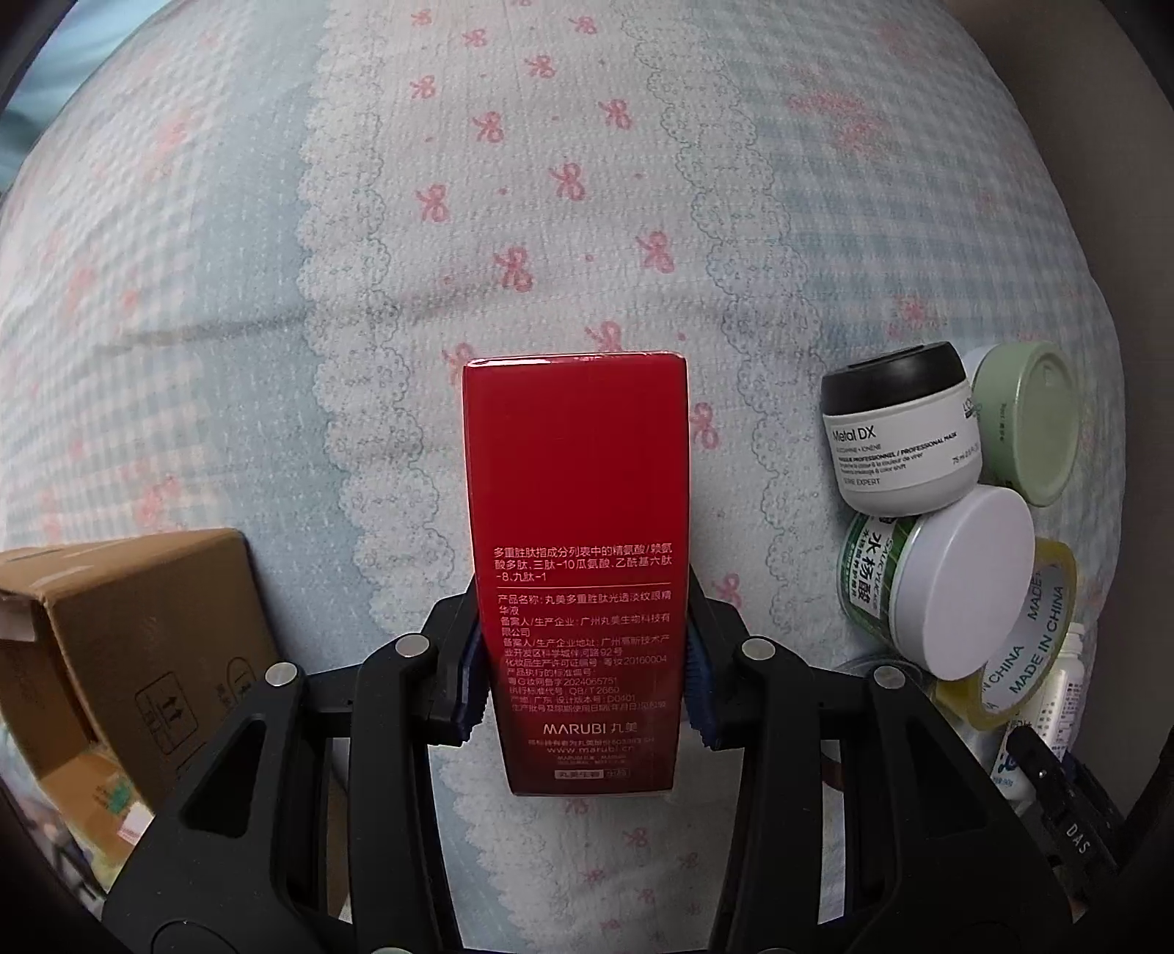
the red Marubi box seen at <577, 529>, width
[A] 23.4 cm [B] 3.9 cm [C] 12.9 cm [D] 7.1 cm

B

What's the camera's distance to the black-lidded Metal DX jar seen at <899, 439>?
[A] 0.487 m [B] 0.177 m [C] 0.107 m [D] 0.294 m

C

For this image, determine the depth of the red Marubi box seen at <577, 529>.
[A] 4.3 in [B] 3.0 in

B

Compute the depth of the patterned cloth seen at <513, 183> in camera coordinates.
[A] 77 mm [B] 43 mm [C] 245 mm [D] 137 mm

D

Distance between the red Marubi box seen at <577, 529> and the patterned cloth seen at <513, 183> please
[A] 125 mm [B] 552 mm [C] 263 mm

A

